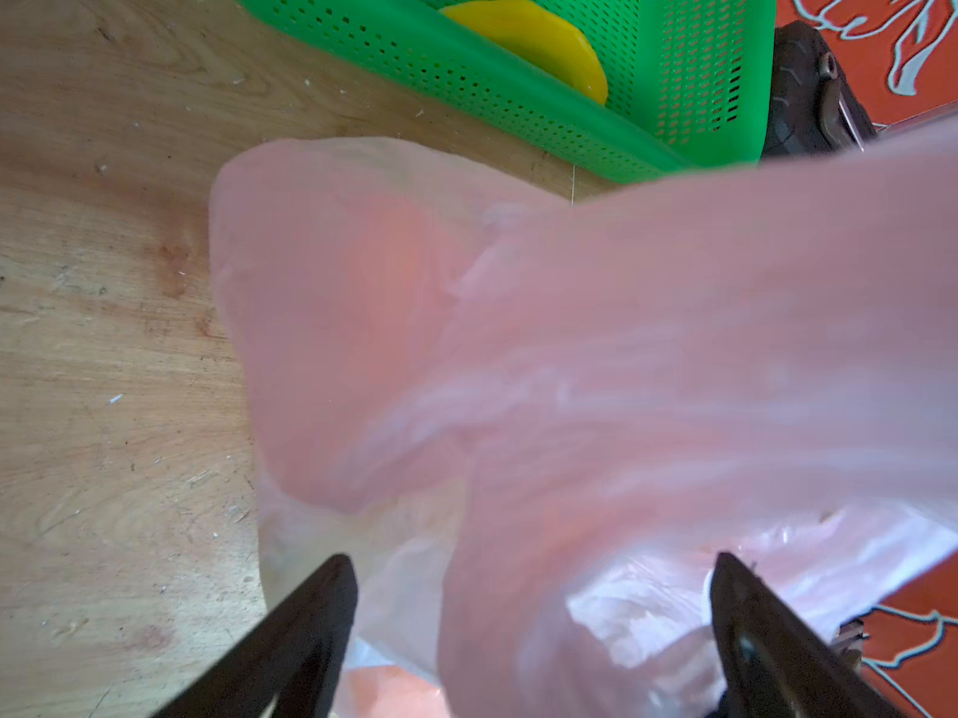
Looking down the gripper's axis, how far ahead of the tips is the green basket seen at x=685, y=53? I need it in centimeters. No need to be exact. 34
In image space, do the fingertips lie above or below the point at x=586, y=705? above
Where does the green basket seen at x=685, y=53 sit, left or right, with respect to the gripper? right
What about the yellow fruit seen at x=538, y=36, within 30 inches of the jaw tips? yes
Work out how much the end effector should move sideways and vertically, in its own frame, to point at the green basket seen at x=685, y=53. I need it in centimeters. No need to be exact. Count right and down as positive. [14, -14]
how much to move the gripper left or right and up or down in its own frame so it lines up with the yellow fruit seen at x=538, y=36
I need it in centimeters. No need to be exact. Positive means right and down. [1, -14]
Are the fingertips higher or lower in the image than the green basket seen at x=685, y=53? lower
